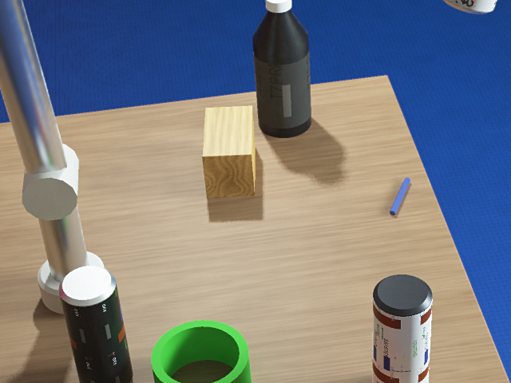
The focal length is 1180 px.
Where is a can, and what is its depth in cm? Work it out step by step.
Location: (96, 325)
Edges: (68, 332), (123, 321)
Size in the image = √((123 − 68)² + (332 − 321)²) = 56 px
Physical size ≈ 5.2 cm
Depth = focal length × physical size / size in the image = 1180 × 5.2 / 56 = 109.6 cm
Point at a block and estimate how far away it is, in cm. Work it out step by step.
Location: (228, 152)
Edges: (202, 152), (254, 150)
Size in the image = √((254 − 202)² + (152 − 150)²) = 52 px
Physical size ≈ 6.1 cm
Depth = focal length × physical size / size in the image = 1180 × 6.1 / 52 = 138.4 cm
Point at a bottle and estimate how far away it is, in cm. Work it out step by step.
Location: (282, 72)
Edges: (255, 69), (309, 67)
Size in the image = √((309 − 255)² + (69 − 67)²) = 54 px
Physical size ≈ 6.5 cm
Depth = focal length × physical size / size in the image = 1180 × 6.5 / 54 = 142.0 cm
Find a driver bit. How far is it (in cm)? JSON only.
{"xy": [399, 196], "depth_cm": 135.6}
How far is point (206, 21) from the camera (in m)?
2.90
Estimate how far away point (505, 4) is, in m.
2.88
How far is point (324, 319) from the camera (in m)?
1.22
